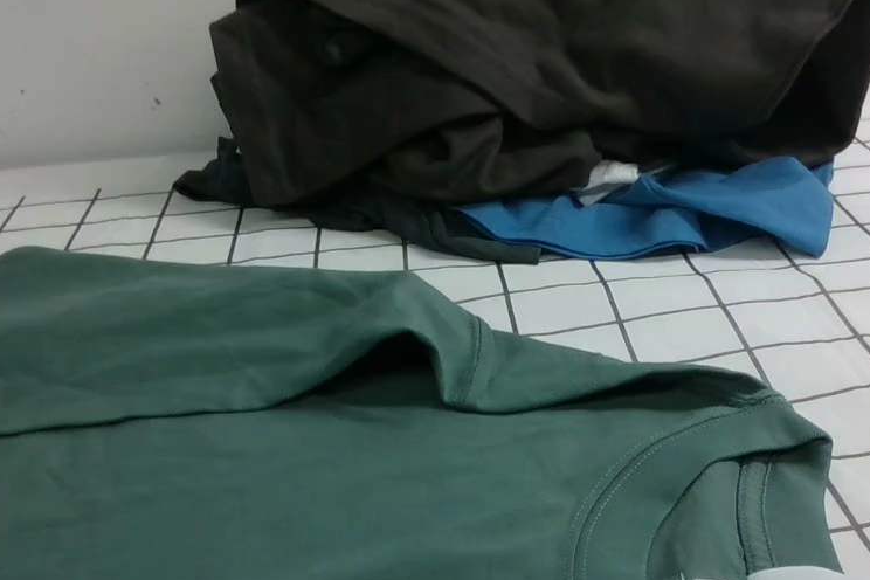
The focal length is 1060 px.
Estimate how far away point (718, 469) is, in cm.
38.9
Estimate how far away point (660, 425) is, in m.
0.416
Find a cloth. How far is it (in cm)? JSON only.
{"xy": [686, 211], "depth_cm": 55.1}
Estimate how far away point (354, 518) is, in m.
0.384
